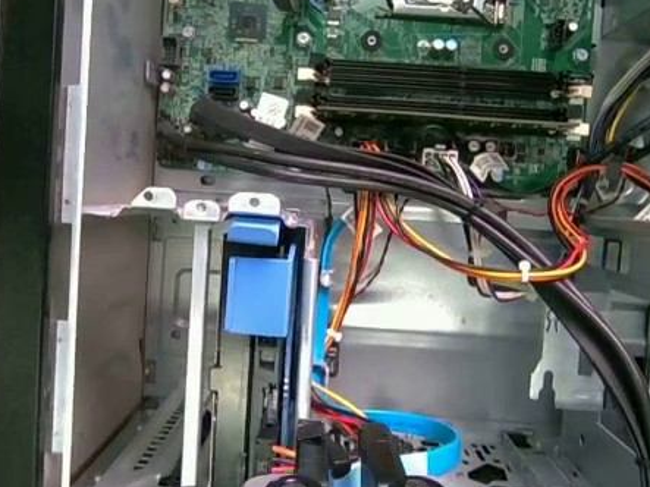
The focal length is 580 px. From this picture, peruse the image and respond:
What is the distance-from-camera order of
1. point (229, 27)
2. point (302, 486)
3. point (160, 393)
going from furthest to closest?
point (160, 393)
point (229, 27)
point (302, 486)

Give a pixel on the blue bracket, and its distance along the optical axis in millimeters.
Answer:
(261, 292), 196 millimeters

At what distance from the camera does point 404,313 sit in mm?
354

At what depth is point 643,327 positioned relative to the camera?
34.4cm

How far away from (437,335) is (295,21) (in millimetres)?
203

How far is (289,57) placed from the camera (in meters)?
0.326

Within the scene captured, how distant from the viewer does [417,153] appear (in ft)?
1.030

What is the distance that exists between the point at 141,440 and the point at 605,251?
250 mm

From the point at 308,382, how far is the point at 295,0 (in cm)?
19.5

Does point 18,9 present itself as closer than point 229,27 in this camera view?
Yes

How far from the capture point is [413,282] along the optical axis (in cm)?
35.3

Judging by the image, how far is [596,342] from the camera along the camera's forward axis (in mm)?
243

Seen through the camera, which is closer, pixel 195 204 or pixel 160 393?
pixel 195 204

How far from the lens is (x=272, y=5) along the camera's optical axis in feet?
1.066

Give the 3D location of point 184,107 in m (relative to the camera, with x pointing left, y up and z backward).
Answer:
(0.081, 0.078, -0.329)

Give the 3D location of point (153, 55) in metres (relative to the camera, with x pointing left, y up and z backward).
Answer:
(0.097, 0.106, -0.320)

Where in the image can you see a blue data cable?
(445, 451)

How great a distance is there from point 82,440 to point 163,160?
0.155 meters

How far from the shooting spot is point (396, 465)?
127 millimetres
